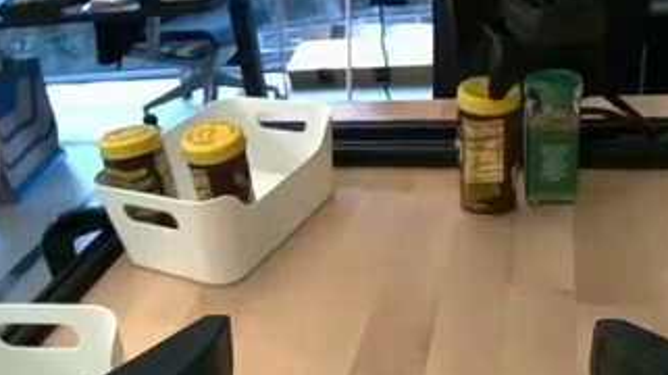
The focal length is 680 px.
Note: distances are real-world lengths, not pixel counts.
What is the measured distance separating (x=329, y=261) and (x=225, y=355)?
0.447 m

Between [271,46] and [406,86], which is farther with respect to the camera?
[271,46]

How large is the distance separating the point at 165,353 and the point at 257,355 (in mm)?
382

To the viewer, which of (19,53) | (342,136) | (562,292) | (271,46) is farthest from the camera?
(271,46)

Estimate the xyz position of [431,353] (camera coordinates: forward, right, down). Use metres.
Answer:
(0.436, 0.064, 0.109)

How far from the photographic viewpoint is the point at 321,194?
2.034 ft

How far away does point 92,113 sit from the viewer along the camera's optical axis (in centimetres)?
340.0

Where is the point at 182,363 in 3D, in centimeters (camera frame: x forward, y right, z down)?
(8.4, -1.9, 2.2)

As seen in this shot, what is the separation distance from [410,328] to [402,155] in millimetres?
247

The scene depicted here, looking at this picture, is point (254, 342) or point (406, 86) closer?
point (254, 342)

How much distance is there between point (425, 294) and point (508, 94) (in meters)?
0.170

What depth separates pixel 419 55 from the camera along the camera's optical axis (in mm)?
3166

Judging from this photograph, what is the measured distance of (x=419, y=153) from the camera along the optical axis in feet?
2.185

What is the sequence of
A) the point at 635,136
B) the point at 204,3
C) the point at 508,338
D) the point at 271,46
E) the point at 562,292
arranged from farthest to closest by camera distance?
the point at 271,46
the point at 204,3
the point at 635,136
the point at 562,292
the point at 508,338

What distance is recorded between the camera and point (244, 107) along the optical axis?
26.51 inches

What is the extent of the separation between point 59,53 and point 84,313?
342.3cm

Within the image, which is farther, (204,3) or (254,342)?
(204,3)

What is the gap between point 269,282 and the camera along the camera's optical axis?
53.1 centimetres

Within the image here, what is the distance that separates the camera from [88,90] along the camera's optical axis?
3.674m

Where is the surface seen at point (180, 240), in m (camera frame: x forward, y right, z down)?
(0.523, -0.120, 0.042)

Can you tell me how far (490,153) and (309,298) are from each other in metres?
0.189

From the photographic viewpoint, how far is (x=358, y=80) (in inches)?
127.93

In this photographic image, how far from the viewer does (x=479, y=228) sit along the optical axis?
559 mm
